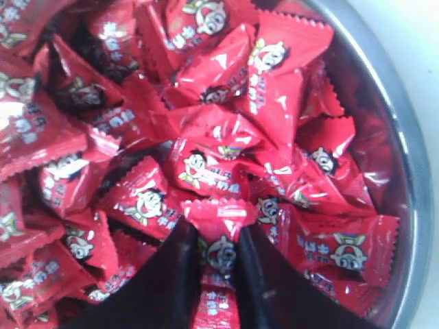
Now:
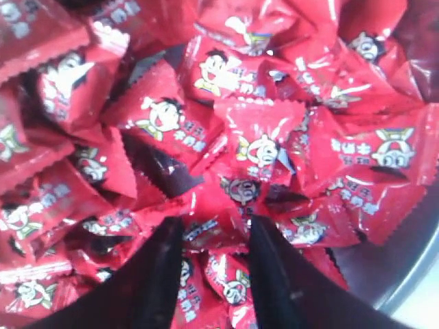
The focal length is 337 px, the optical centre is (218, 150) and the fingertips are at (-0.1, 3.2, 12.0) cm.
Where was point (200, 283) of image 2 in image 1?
out of view
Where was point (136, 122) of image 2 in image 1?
[125, 209]
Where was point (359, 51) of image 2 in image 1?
[318, 163]
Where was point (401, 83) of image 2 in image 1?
[355, 192]
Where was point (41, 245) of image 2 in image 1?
[31, 315]
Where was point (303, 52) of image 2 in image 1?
[270, 160]
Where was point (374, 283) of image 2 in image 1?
out of view
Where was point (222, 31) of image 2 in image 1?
[201, 143]
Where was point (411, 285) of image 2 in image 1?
out of view
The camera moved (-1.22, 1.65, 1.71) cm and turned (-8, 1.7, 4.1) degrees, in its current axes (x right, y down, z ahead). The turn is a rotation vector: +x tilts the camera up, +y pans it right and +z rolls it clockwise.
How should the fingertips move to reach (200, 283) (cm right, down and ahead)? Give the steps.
In image 1: out of view, so can't triangulate
Depth ~ 14.5 cm
Right of the camera = (x - centre x) * depth / focal length = (200 - 218) * 14.5 / 337 = -0.8 cm
Down from the camera = (y - centre y) * depth / focal length = (283 - 150) * 14.5 / 337 = 5.7 cm
Offset = (right, down, depth) - fingertips = (-0.8, 5.7, 14.5) - (-0.1, 3.2, 12.0) = (-0.7, 2.5, 2.5) cm
Between the fingers? no
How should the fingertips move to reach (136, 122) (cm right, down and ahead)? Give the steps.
In image 1: (125, 209)
Lens distortion: small
With the camera's turn undone = (125, 209) rotated by (8, -1.7, -4.1) degrees = (118, 168)
Parallax in y = 168 - 122 = 46 px
Pixels from centre = 168 - 150 = 18 px
Depth = (focal length * move down - pixels from centre * move ahead) / parallax = (337 * 1.65 - 18 * 1.71) / 46 = (556.05 - 30.78) / 46 = 525.27 / 46 = 11.4 cm
Right of the camera = (x - centre x) * depth / focal length = (136 - 218) * 11.4 / 337 = -2.8 cm
Down from the camera = (y - centre y) * depth / focal length = (122 - 150) * 11.4 / 337 = -0.9 cm
Offset = (right, down, depth) - fingertips = (-2.8, -0.9, 11.4) - (-0.1, 3.2, 12.0) = (-2.7, -4.1, -0.6) cm
Between the fingers? no
